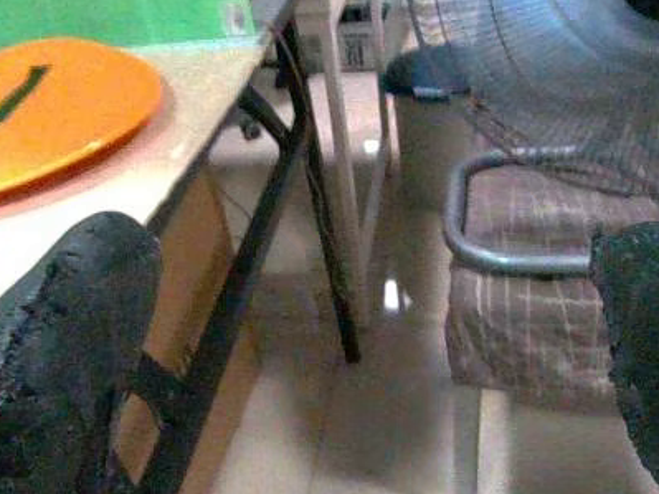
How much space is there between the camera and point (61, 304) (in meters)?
0.073

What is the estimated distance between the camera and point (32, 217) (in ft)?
1.100

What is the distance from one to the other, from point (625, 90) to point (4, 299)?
0.613 m

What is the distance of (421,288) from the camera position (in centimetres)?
110.5

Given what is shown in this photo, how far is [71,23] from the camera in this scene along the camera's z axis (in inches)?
21.32

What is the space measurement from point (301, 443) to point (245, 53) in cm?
60.6

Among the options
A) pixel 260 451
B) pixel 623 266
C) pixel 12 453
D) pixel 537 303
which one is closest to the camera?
pixel 12 453

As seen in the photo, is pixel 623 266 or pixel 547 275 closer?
pixel 623 266

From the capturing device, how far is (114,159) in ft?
1.242

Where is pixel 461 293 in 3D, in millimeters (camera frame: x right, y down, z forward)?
(123, 42, 625)

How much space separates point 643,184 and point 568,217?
0.265 feet

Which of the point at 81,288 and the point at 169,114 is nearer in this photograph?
the point at 81,288

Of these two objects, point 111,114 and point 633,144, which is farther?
point 633,144

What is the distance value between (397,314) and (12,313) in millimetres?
1015

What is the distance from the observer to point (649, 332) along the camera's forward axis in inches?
3.29

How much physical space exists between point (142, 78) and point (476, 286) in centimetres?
35.0

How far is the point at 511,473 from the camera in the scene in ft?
2.779

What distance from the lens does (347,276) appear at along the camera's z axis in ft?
3.396

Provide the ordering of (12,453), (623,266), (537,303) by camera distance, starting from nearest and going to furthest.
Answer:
1. (12,453)
2. (623,266)
3. (537,303)

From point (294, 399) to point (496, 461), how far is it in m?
0.292

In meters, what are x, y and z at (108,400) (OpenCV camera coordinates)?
(-0.026, 0.018, 0.080)

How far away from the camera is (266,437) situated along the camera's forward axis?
94.6 centimetres

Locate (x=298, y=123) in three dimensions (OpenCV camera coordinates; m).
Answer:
(-0.036, -0.140, 0.744)
